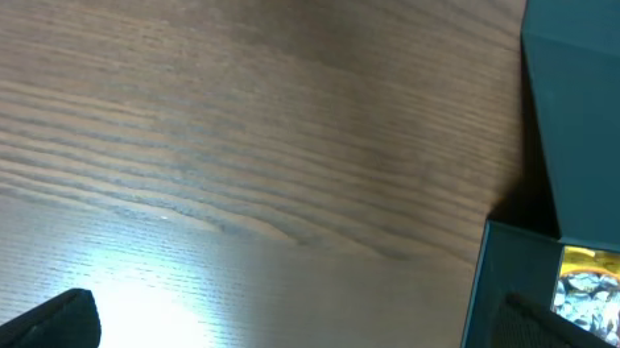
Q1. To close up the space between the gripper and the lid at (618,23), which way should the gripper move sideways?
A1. right

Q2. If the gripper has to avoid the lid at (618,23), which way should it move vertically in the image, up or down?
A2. down

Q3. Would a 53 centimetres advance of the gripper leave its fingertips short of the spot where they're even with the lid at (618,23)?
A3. Nope

